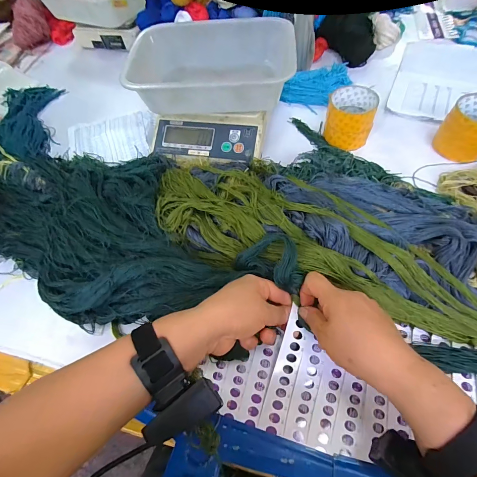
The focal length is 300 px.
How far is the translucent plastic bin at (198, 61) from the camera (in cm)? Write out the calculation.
Edge pixels: (122, 71), (296, 63)
Physical span ≈ 31.2 cm
Apparent span = √((296 - 122)² + (71 - 63)²) = 174 px
Depth = focal length · physical span / apparent span = 300 · 31.2 / 174 = 53.8 cm
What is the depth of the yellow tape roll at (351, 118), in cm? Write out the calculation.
Edge pixels: (358, 85), (340, 149)
Physical span ≈ 12.2 cm
Apparent span = √((358 - 340)² + (149 - 85)²) = 66 px
Depth = focal length · physical span / apparent span = 300 · 12.2 / 66 = 55.5 cm
